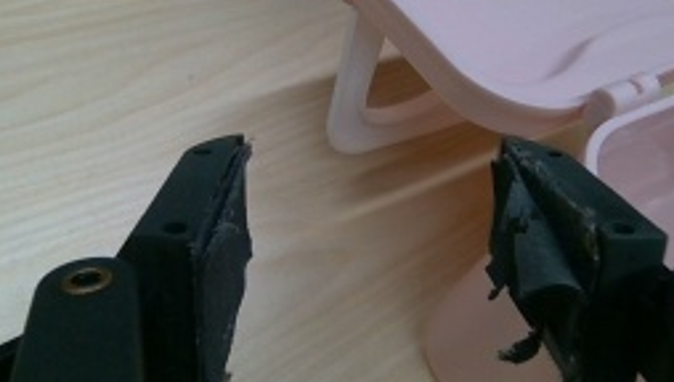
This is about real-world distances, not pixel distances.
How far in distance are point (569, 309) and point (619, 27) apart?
180 millimetres

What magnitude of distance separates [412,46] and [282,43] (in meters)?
0.155

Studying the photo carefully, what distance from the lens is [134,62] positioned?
0.282 m

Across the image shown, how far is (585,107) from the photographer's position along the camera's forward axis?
0.522 feet

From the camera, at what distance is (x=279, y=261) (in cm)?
24.7

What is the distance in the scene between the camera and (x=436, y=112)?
11.62 inches

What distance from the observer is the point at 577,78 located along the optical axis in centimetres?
18.1

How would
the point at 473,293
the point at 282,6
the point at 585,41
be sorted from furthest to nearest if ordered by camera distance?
the point at 282,6 > the point at 585,41 > the point at 473,293

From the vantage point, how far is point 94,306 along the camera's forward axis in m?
0.064

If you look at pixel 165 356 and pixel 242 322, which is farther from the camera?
pixel 242 322

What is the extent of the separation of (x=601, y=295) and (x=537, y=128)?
0.096 meters

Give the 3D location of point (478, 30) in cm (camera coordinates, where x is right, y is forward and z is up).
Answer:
(5.4, 21.8, 6.2)

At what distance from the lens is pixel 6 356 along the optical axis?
0.068 meters

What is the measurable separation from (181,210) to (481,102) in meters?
0.105

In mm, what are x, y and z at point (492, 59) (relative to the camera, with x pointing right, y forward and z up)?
(56, 206, 47)

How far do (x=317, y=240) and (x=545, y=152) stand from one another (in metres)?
0.166

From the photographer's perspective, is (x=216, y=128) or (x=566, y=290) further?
(x=216, y=128)

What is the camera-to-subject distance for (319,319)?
238 mm

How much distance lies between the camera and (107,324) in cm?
6.2

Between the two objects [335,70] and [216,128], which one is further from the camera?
[335,70]

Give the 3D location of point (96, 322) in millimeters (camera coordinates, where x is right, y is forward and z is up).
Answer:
(-26, 62, -14)

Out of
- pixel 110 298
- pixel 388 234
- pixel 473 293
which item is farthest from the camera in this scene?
pixel 388 234

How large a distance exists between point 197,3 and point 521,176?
0.862 feet
